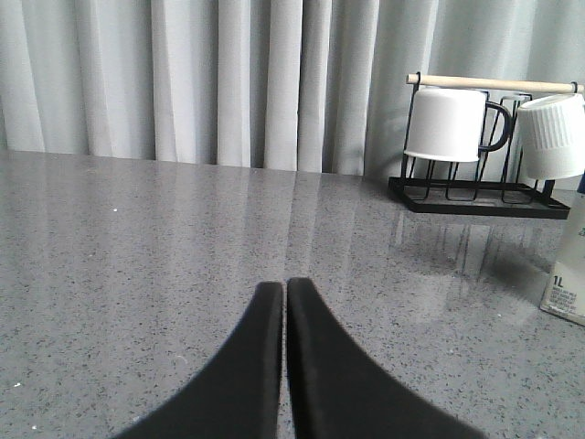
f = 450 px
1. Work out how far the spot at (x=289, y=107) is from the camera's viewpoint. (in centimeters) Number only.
74.7
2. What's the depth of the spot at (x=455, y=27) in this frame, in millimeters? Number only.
733
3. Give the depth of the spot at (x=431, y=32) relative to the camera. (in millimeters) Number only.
717
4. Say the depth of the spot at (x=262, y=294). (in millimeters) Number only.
107
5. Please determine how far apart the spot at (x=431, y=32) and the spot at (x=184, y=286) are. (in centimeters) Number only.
57.1
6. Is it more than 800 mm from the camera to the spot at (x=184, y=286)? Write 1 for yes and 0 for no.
0
